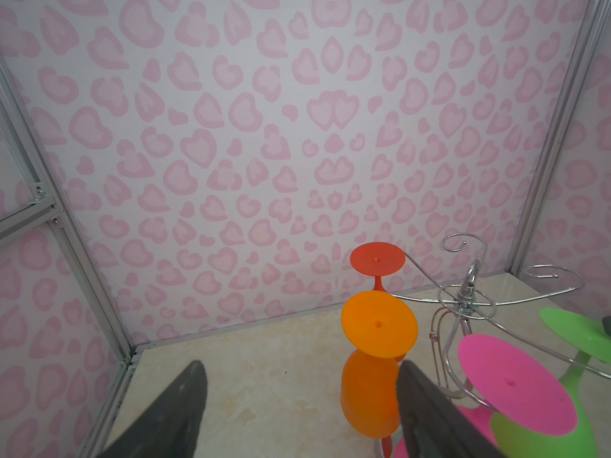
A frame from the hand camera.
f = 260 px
Give me the direct distance from the surface at (264, 113) to the surface at (469, 201). Give it in cm.
61 cm

Tell me: the surface at (406, 65) or the surface at (232, 31), which is nearer the camera?
the surface at (232, 31)

Report the depth value at the surface at (513, 44). Give it in cm.
60 cm

